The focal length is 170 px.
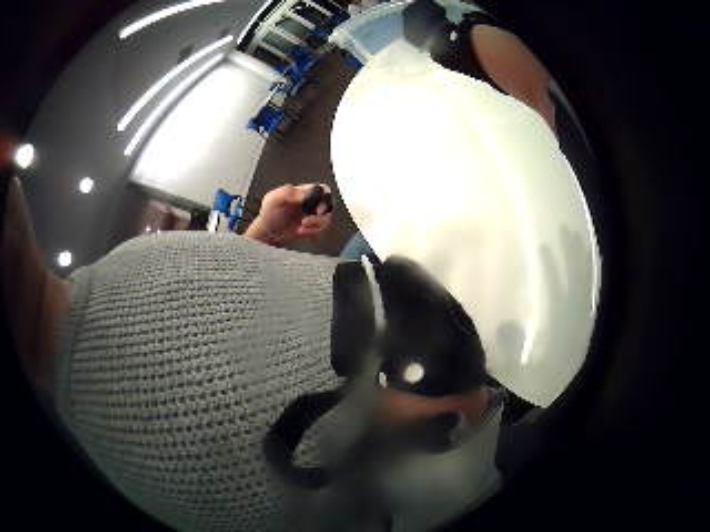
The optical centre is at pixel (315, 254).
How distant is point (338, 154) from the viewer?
13.60 inches

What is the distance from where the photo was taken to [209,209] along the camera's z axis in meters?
4.081

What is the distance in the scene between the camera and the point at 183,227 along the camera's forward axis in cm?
310.3
